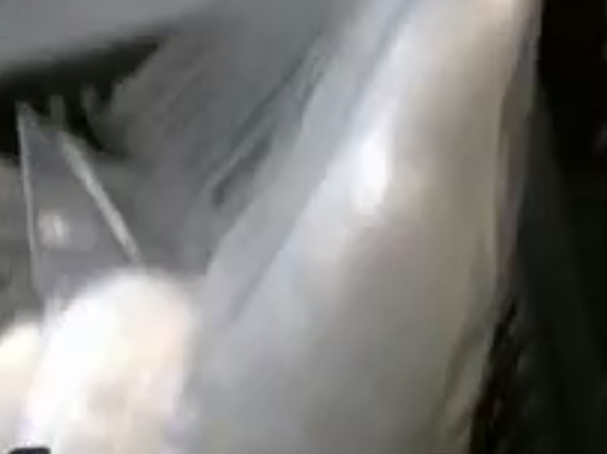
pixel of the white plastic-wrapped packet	(285,440)
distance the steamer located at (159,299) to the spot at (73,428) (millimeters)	not in the image
